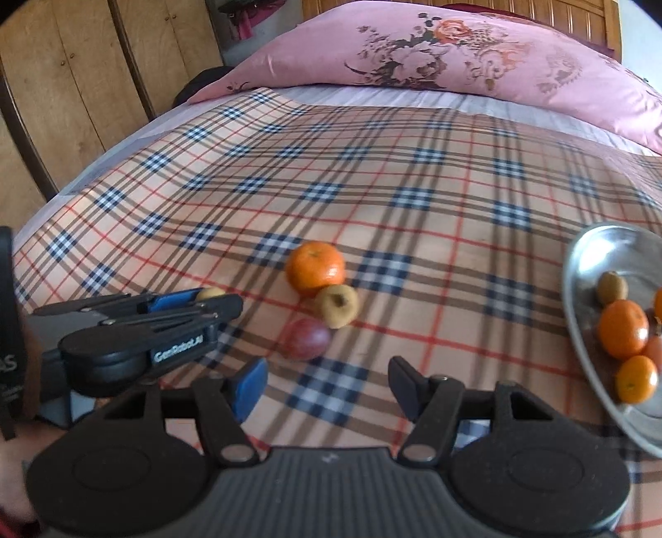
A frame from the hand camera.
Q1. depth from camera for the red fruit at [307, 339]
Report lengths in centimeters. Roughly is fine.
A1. The camera is 18 centimeters from the red fruit at [307, 339].

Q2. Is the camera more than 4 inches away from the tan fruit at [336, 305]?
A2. yep

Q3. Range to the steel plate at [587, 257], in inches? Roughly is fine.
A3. About 7 inches.

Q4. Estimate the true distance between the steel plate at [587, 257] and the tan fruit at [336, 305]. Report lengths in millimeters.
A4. That's roughly 202 millimeters.

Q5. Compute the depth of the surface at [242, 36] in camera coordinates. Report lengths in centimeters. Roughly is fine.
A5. Close to 166 centimeters.

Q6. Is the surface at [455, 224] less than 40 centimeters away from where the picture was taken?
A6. yep

